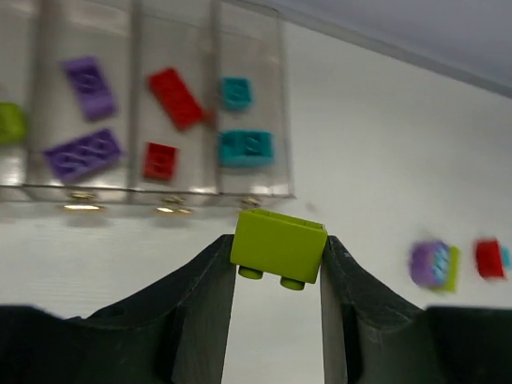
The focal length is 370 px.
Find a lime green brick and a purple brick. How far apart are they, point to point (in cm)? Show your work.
Lime green brick: at (8, 130), depth ≈ 32.1 cm
Purple brick: at (83, 155), depth ≈ 34.4 cm
Gap in the image plane ≈ 5.8 cm
Depth gap = 34.4 - 32.1 = 2.3 cm
Total distance = sqrt(gap in the image plane^2 + depth gap^2) = sqrt(5.8^2 + 2.3^2) = 6.2 cm
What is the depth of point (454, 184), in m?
0.58
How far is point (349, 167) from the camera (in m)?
0.50
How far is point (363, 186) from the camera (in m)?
0.50
